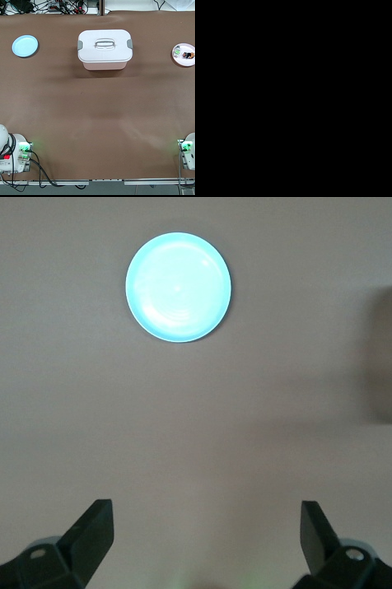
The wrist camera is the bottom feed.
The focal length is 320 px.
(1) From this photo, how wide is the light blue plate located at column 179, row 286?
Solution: The width of the light blue plate located at column 179, row 286 is 18.6 centimetres.
